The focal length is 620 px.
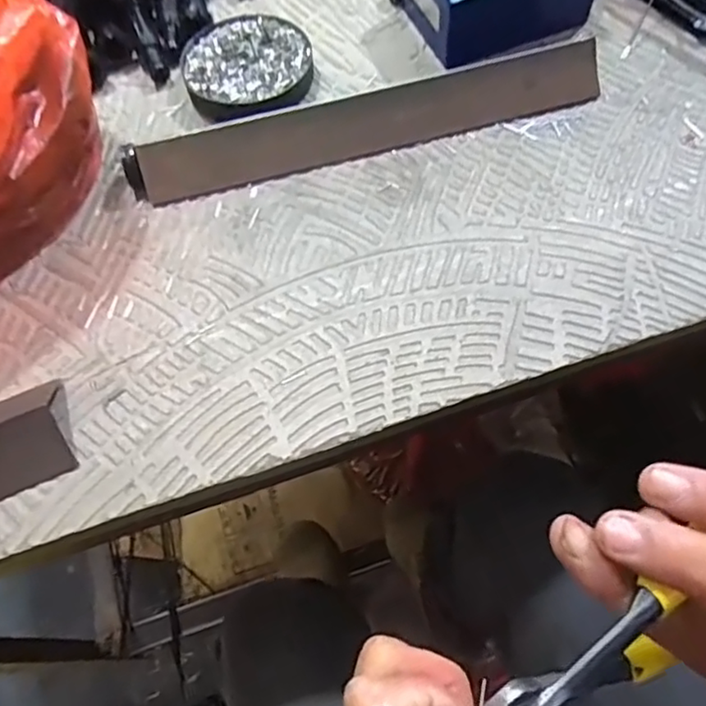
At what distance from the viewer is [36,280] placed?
1.172 feet

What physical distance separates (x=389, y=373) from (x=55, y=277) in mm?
200

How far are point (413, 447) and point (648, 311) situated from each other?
0.65 m

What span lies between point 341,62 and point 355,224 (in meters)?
0.14

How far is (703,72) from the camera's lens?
40.5cm

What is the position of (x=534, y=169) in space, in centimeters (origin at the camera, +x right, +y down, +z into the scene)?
(10.9, -11.0, 37.5)

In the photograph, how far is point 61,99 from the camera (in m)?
0.34

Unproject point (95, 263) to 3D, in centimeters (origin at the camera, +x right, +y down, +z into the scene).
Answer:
(-14.9, -5.1, 36.1)

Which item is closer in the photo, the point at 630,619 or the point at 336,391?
the point at 630,619

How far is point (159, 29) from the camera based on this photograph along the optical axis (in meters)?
0.43

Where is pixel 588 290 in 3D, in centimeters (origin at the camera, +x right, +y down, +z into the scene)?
(12.6, -3.4, 33.4)

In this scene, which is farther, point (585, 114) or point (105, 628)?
point (105, 628)

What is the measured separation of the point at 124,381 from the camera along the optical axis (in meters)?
0.32

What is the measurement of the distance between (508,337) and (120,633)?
0.83 metres

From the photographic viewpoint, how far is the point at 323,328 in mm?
331

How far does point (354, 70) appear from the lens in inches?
16.64

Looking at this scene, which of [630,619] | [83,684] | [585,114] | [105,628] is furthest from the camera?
[83,684]

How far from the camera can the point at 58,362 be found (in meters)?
0.33

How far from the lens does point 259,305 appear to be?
13.41 inches

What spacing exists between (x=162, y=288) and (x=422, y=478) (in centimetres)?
67.2

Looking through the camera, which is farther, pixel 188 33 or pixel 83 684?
pixel 83 684

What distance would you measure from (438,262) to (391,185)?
0.06 meters

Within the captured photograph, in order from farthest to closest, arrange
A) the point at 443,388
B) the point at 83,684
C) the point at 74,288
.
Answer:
the point at 83,684
the point at 74,288
the point at 443,388
